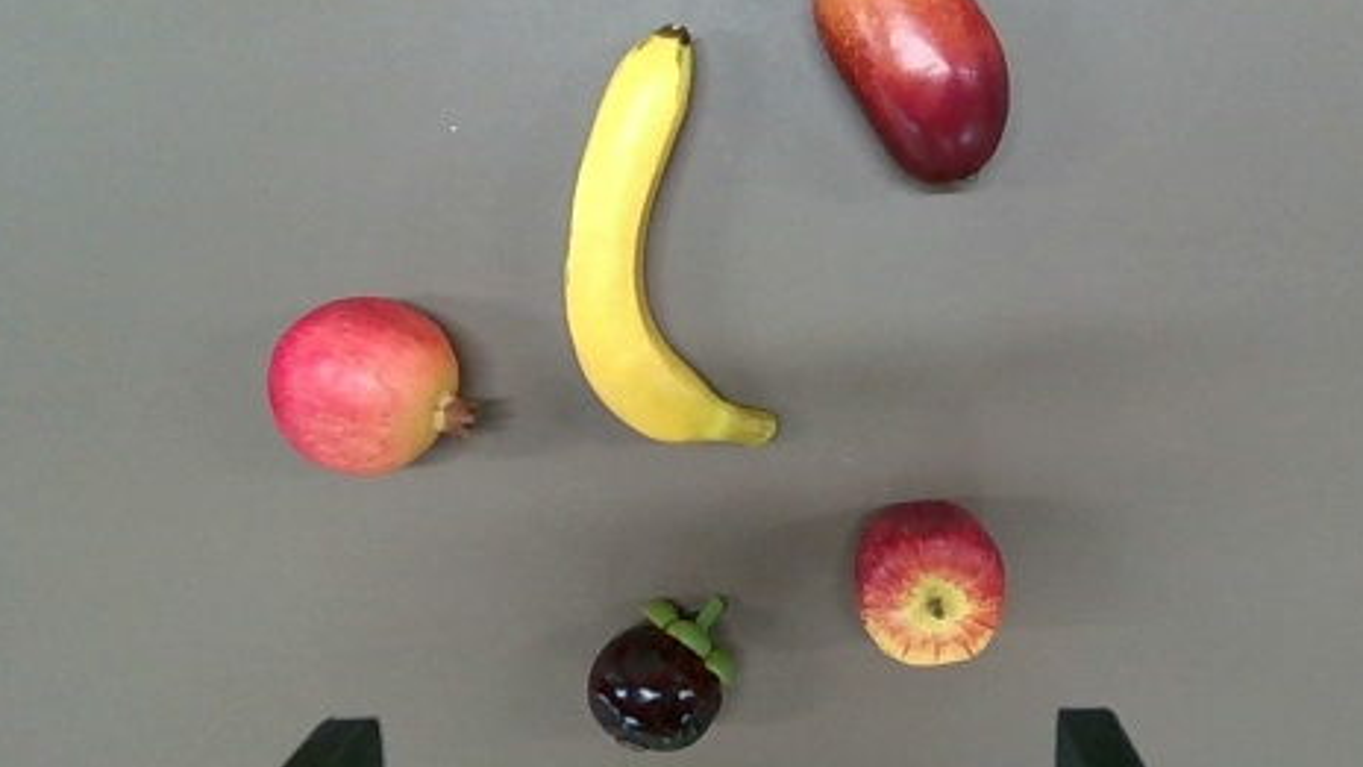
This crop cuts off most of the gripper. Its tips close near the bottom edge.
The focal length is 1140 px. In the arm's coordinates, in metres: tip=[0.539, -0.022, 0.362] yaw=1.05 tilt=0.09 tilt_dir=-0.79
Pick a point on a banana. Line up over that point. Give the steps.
Banana: pixel (635, 371)
Spot straight below the gripper: (796, 304)
Gap right in the image ≈ -0.070 m
Gap up in the image ≈ -0.023 m
Image right, in the arm's axes = (cos(yaw), sin(yaw)) = (cos(1.05), sin(1.05)) = (0.498, 0.867)
Image up, in the arm's axes = (-sin(yaw), cos(yaw)) = (-0.867, 0.498)
Move = gap right × image right + gap up × image up = -0.070 × (0.498, 0.867) + (-0.023) × (-0.867, 0.498) = (-0.015, -0.072) m
New position = tip + move = (0.539, -0.022) + (-0.015, -0.072) = (0.524, -0.094) m
Length of the move = √((-0.015)² + (-0.072)²) = 0.074 m
Lined up before the move (within 0.02 m)? 0.074 ≥ 0.02, so no
